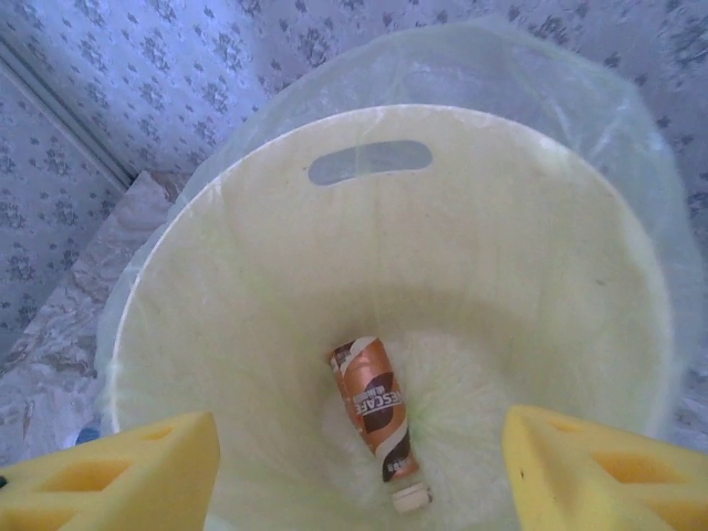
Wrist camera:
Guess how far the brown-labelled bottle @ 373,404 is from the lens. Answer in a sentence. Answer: Looking through the camera, the brown-labelled bottle @ 373,404 is about 16.2 inches away.
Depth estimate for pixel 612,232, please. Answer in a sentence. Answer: Judging by eye, pixel 612,232 is 8.1 inches from the camera.
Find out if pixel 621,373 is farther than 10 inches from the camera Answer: nope
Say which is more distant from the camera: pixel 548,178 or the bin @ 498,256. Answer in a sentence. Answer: Of pixel 548,178 and the bin @ 498,256, the camera is farther from the bin @ 498,256.
